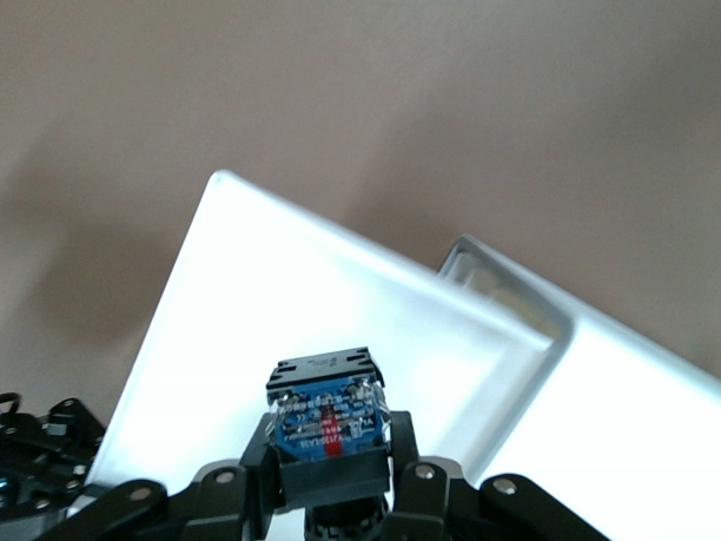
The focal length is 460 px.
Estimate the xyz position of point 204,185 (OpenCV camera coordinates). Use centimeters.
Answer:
(-16.3, -8.9, 47.7)

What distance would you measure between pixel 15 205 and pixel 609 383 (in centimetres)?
57.4

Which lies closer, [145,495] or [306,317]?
[145,495]

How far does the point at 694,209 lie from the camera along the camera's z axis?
1.551 ft

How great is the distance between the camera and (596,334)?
0.24 metres

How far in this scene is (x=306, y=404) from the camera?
0.14 meters

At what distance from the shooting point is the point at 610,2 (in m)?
0.43

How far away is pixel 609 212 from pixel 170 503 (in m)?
0.49

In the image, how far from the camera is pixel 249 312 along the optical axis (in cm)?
28.0

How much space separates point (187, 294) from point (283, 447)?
0.17m

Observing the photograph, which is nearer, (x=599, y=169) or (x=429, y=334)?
(x=429, y=334)

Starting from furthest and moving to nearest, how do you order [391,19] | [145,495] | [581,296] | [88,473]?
1. [581,296]
2. [391,19]
3. [88,473]
4. [145,495]

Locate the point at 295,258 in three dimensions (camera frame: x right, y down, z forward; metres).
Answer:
(-0.038, -0.007, 0.269)

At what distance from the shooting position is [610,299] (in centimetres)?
49.8

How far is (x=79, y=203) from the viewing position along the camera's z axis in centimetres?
48.4

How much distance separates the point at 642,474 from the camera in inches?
10.52

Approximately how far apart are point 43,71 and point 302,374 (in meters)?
0.49

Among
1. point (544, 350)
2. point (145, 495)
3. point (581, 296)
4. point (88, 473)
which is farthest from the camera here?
point (581, 296)

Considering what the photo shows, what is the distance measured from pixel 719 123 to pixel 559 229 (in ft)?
0.61

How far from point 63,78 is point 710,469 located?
622 mm

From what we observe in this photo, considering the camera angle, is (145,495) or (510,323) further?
(510,323)

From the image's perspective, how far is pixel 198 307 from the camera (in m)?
0.28

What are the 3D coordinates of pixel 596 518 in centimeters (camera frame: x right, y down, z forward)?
(14.7, 15.4, 28.0)
